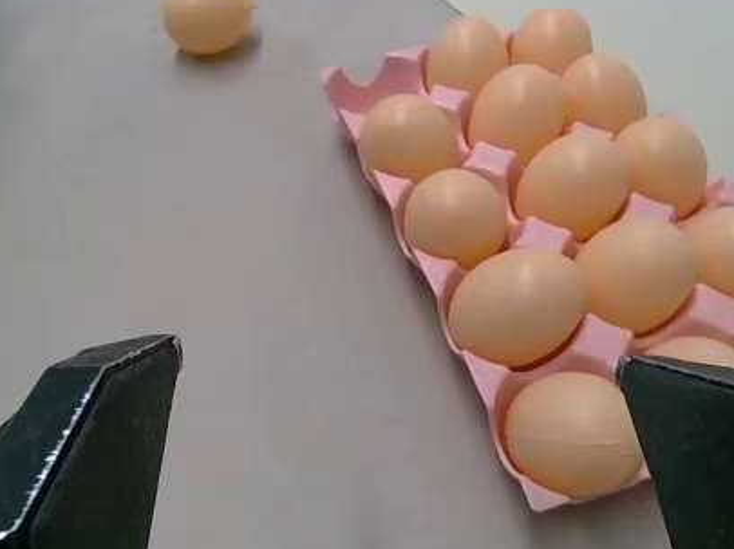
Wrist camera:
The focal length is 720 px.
pixel x=528, y=118 or the carton @ x=499, y=378 in front	carton @ x=499, y=378
which nearer the loose egg @ x=208, y=13 or pixel x=474, y=105	pixel x=474, y=105
spatial distance the carton @ x=499, y=378 to the loose egg @ x=208, y=13 (cm)	24.7
